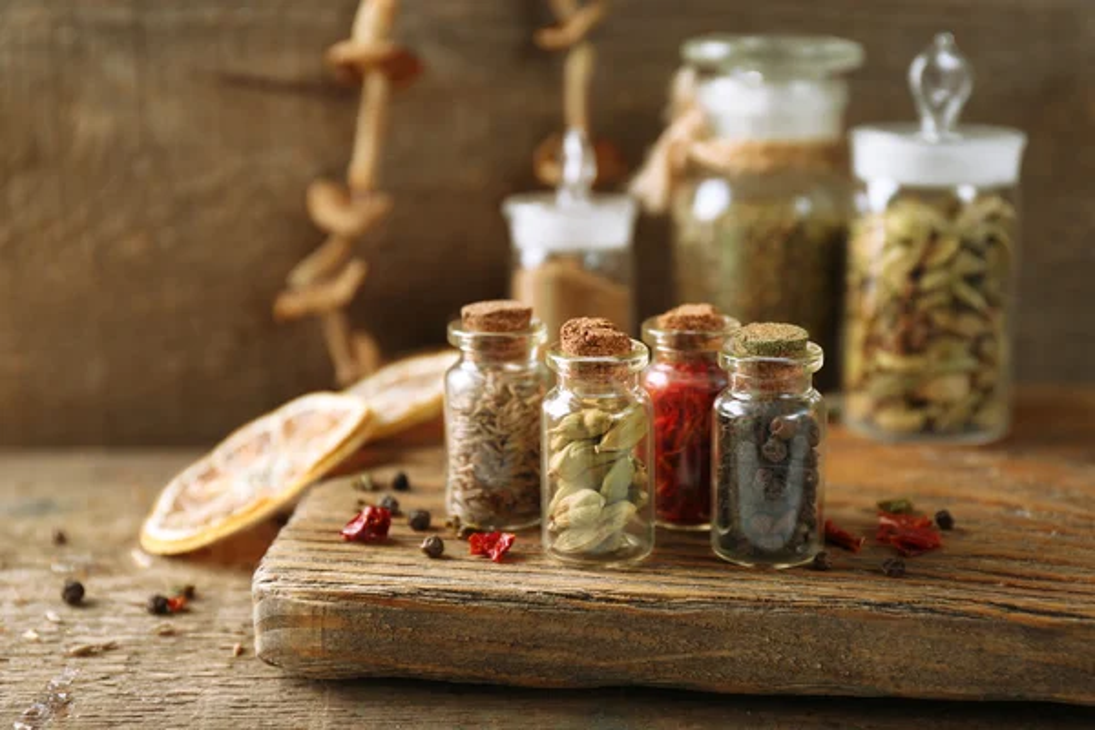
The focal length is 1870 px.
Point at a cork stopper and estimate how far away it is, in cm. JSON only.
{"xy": [771, 340], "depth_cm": 43.3}
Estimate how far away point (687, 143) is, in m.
0.568
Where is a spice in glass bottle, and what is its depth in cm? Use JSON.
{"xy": [597, 448], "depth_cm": 43.4}
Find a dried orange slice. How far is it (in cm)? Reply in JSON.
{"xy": [256, 471], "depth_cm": 51.2}
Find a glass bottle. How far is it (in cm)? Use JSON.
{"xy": [931, 269], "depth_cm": 52.4}
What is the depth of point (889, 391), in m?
0.538
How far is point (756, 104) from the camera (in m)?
0.548
